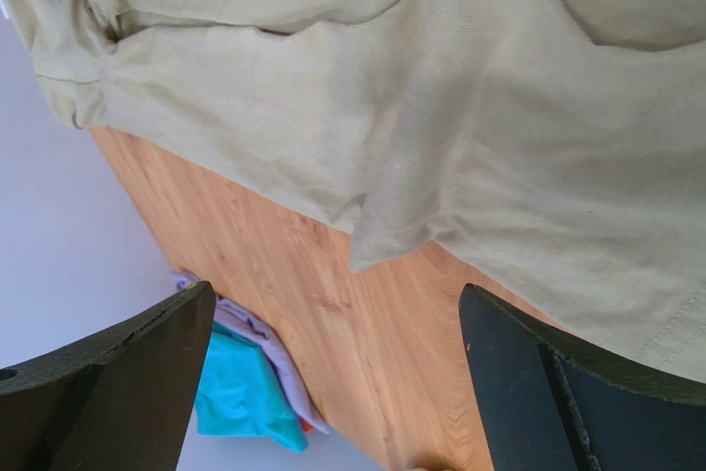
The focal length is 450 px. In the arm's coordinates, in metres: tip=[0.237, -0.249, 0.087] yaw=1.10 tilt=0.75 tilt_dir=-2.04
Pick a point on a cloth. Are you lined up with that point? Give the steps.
Cloth: pixel (524, 123)
Going straight down, the gripper lands at: (465, 179)
Gap right in the picture ≈ 0.015 m
Gap up in the picture ≈ 0.035 m
Picture right, in the arm's axes = (cos(yaw), sin(yaw)) = (cos(1.10), sin(1.10)) = (0.454, 0.891)
Picture up, in the arm's axes = (-sin(yaw), cos(yaw)) = (-0.891, 0.454)
Move = gap right × picture right + gap up × picture up = 0.015 × (0.454, 0.891) + 0.035 × (-0.891, 0.454) = (-0.024, 0.029) m
Goal = tip + move = (0.237, -0.249) + (-0.024, 0.029) = (0.213, -0.220) m
Length of the move = √((-0.024)² + 0.029²) = 0.038 m
Lined up (within 0.02 m)? 0.038 ≥ 0.02, so no
